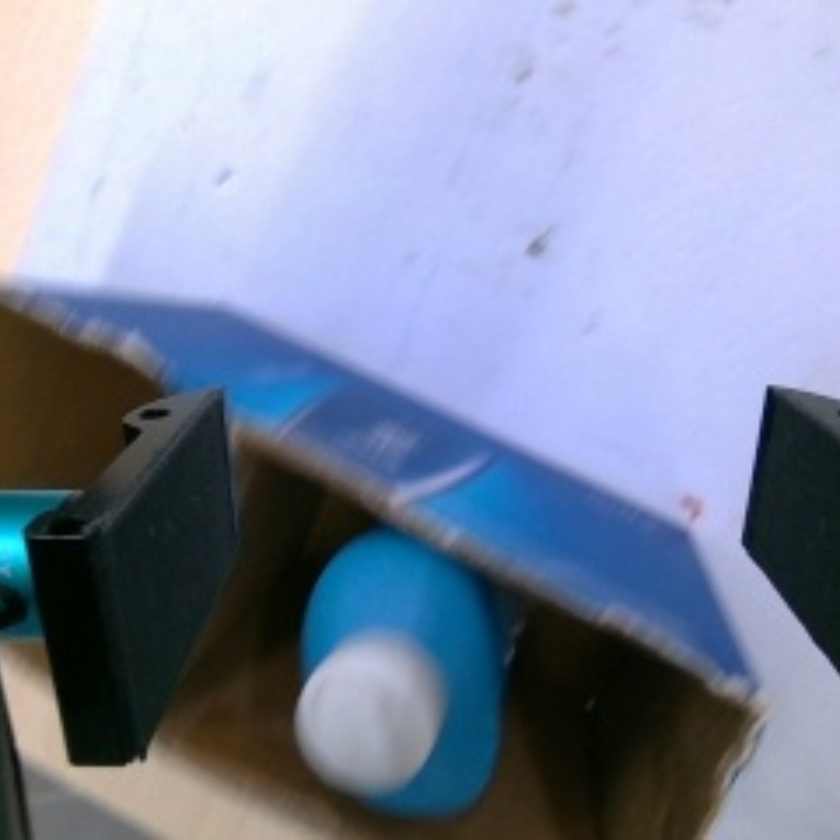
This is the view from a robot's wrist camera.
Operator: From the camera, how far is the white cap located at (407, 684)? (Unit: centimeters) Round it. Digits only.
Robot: 18
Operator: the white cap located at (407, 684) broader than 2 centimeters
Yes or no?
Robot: Yes.
